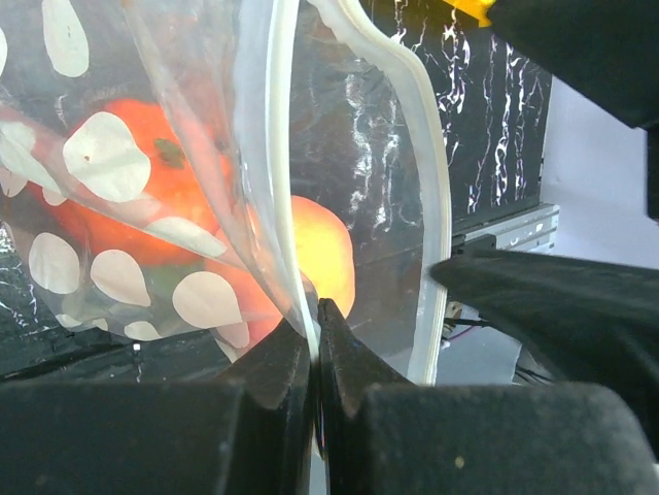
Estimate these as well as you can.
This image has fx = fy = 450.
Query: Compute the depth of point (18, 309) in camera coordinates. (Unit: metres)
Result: 0.280 metres
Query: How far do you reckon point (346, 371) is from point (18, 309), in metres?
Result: 0.284 metres
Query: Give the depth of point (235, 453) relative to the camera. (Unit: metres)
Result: 0.036 metres
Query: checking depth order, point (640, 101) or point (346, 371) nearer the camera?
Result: point (346, 371)
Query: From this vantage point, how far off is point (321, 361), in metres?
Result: 0.097 metres
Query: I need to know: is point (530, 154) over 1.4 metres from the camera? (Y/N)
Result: N
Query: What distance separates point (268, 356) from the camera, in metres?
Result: 0.091 metres
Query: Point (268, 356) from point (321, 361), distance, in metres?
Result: 0.013 metres
